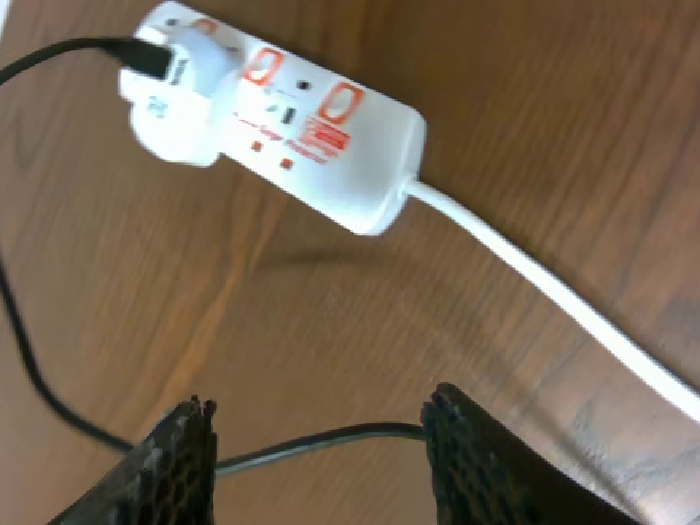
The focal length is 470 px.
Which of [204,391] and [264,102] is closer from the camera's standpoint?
[264,102]

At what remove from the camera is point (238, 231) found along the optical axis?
0.291m

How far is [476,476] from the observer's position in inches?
2.74

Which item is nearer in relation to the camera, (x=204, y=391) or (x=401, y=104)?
(x=401, y=104)

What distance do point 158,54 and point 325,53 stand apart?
9.1cm

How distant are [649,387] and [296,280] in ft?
0.568

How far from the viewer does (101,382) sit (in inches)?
13.60

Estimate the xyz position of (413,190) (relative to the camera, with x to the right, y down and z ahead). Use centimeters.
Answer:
(3.0, -3.5, 23.6)

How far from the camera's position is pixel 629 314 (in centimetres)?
21.0

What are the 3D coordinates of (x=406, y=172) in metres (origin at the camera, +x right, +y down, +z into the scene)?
(0.026, -0.042, 0.226)

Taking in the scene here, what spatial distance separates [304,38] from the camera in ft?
0.881

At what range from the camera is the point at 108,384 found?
34.2cm

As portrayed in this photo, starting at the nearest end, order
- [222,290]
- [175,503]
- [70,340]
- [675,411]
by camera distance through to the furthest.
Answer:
1. [175,503]
2. [675,411]
3. [222,290]
4. [70,340]

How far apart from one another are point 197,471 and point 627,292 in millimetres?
195

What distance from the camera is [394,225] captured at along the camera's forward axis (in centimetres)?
25.1

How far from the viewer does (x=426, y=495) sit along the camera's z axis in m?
0.245

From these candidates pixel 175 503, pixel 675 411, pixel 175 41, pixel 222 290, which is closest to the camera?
pixel 175 503

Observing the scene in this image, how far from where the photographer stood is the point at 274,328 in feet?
0.922

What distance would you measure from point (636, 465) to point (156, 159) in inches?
12.54

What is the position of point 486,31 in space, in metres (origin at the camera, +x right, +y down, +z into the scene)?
(0.064, -0.110, 0.230)

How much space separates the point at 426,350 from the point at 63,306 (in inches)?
11.68

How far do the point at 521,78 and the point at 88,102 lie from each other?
0.311 meters
